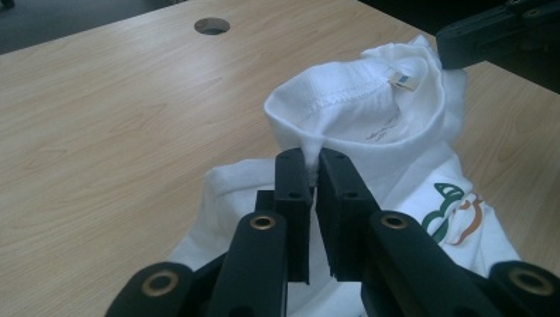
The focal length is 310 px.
[request] Out of the spot at pixel <313, 96> and the spot at pixel <23, 168>, which one is the farther away? Reply in plain English.
[reply] It would be the spot at pixel <23, 168>.
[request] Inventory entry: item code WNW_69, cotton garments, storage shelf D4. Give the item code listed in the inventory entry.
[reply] The item code listed is WNW_69.
[request] Tell me the distance from the viewpoint to the spot at pixel <223, 9>. Reply in plain English.
[reply] The camera is 46.0 cm from the spot at pixel <223, 9>.
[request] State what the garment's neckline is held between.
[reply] Between the gripper's jaws
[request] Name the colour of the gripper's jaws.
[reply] Black
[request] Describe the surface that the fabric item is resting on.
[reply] It is resting on a light wood-grain tabletop with a round hole in it.
[request] Of the white cloth near <373, 120> and the spot at pixel <474, 123>, which one is farther from the camera? Reply in plain English.
[reply] The farther one is the spot at pixel <474, 123>.
